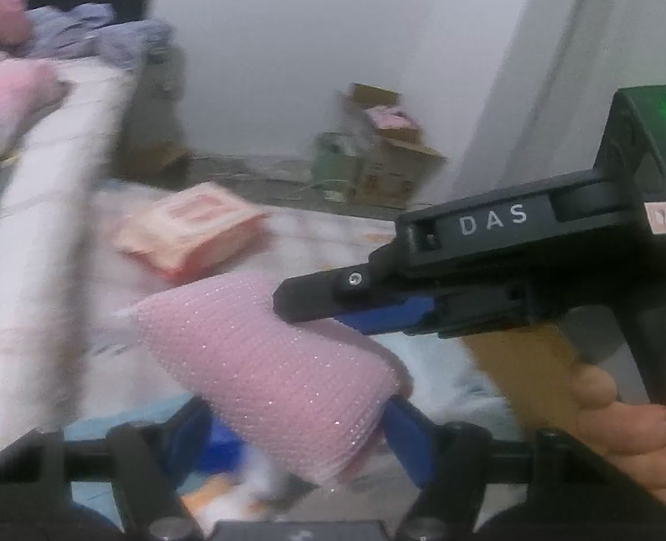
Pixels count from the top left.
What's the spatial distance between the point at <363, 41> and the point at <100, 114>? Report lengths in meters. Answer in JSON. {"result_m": 1.50}
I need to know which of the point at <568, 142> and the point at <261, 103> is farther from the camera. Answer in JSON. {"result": "point at <261, 103>"}
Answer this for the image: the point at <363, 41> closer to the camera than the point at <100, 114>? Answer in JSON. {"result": false}
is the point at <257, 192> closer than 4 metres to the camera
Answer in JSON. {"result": true}
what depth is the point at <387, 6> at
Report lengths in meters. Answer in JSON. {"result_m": 1.76}
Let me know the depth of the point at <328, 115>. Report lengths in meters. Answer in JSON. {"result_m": 2.03}
